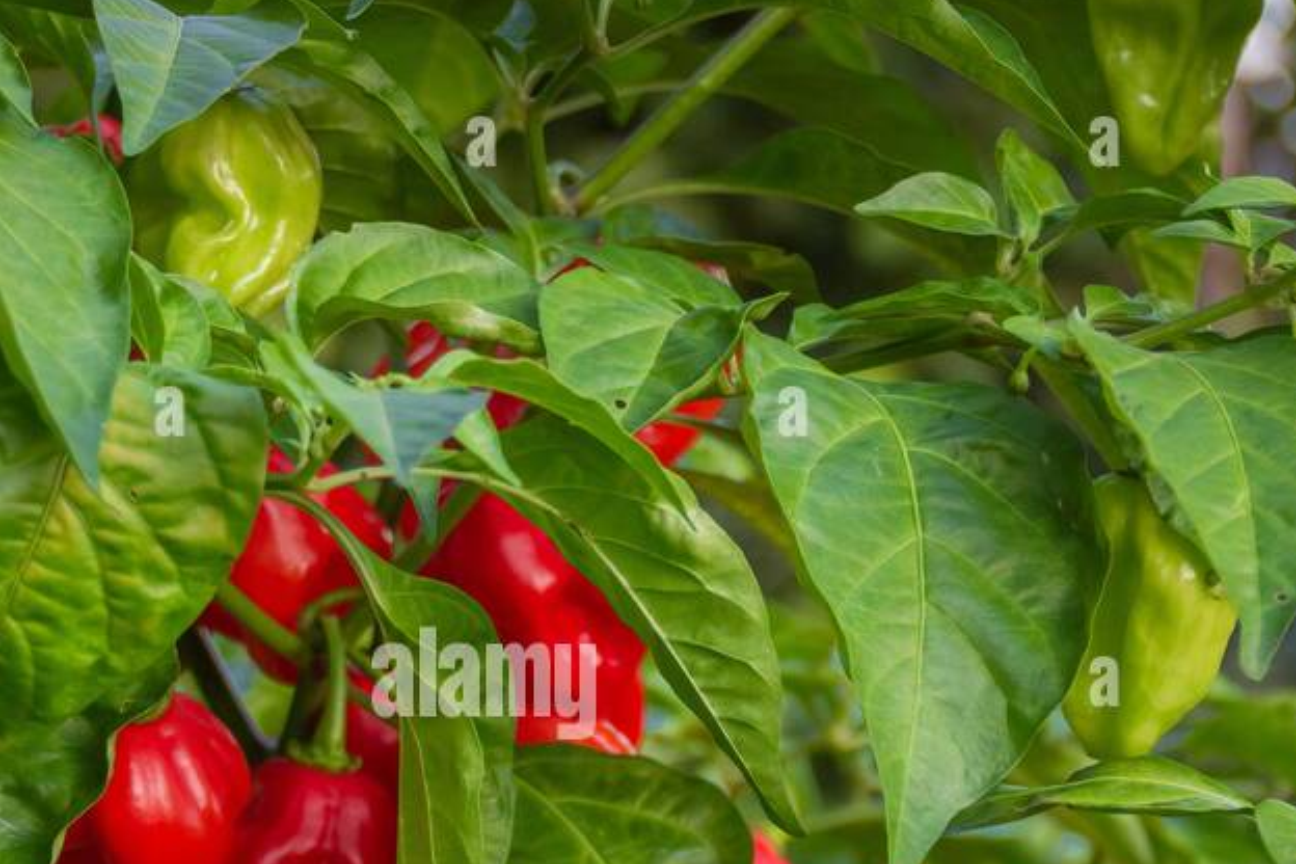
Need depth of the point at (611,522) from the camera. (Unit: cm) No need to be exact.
57
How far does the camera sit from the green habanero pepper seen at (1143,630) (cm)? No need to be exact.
60
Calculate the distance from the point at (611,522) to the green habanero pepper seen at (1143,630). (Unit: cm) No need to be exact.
9
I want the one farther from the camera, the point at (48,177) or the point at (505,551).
point at (505,551)
